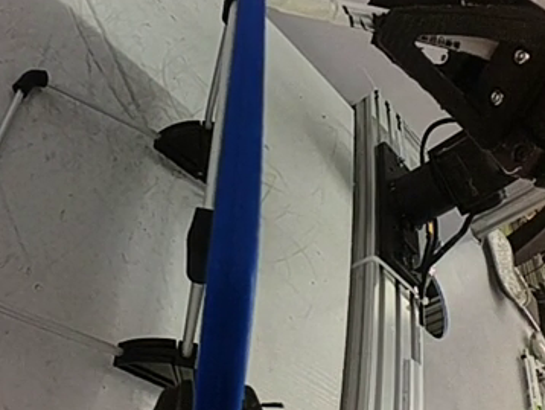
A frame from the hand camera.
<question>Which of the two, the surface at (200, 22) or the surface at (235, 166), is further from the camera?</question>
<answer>the surface at (200, 22)</answer>
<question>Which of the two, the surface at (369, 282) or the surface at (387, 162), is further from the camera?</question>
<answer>the surface at (387, 162)</answer>
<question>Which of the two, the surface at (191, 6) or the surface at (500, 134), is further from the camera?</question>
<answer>the surface at (191, 6)</answer>
